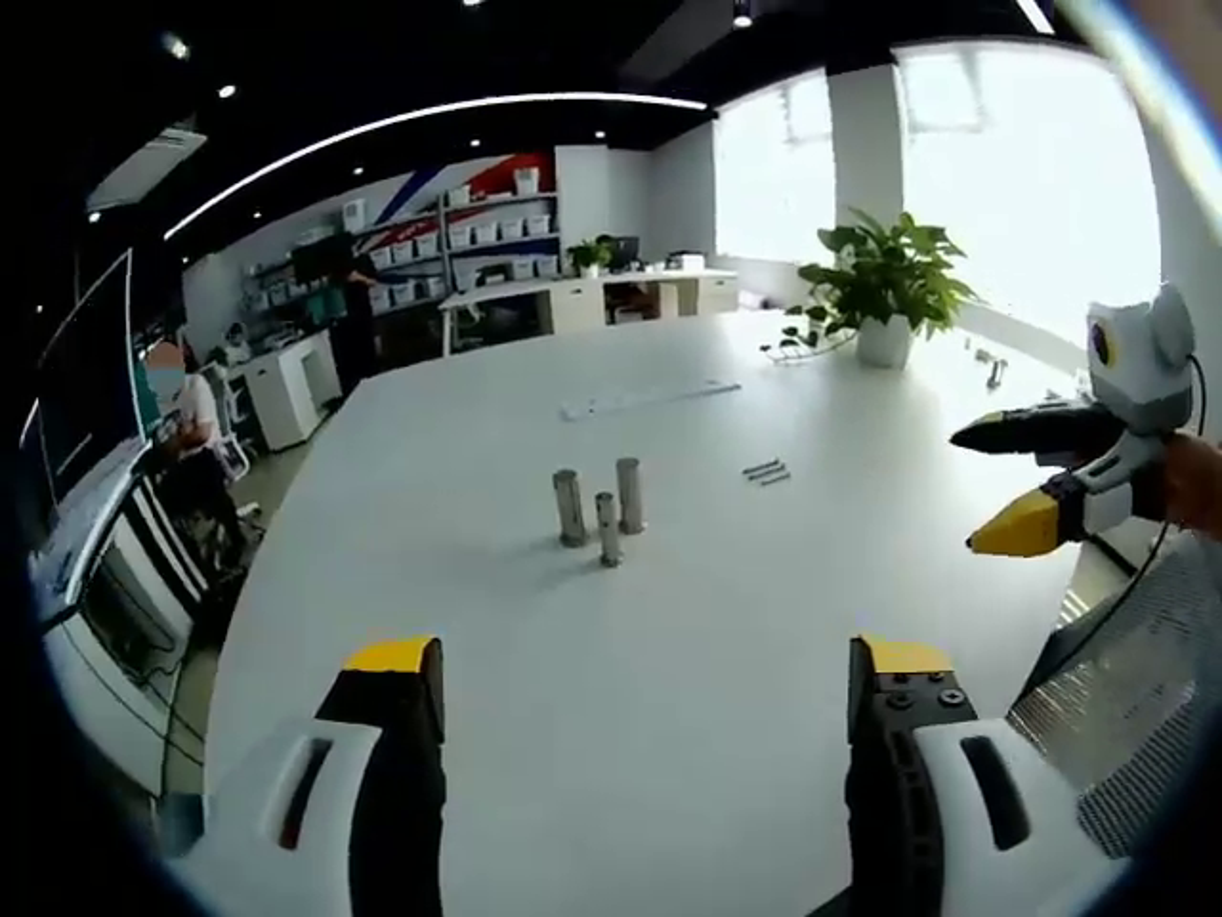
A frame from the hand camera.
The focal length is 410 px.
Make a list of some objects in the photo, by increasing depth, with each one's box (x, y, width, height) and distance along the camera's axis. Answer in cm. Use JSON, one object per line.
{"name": "metal cylinder", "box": [596, 491, 26, 76], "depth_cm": 31.2}
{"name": "metal cylinder", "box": [554, 470, 34, 76], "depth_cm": 33.3}
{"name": "metal cylinder", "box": [617, 457, 28, 78], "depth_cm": 34.4}
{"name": "green potted plant", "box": [789, 210, 187, 159], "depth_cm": 65.9}
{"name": "green potted plant", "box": [567, 239, 44, 38], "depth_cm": 322.1}
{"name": "white storage bin", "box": [370, 285, 21, 28], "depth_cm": 424.7}
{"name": "white storage bin", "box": [449, 225, 23, 25], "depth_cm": 432.1}
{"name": "white storage bin", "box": [514, 168, 26, 29], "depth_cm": 434.9}
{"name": "white storage bin", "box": [391, 281, 27, 25], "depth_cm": 437.2}
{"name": "white storage bin", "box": [525, 214, 27, 23], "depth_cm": 469.0}

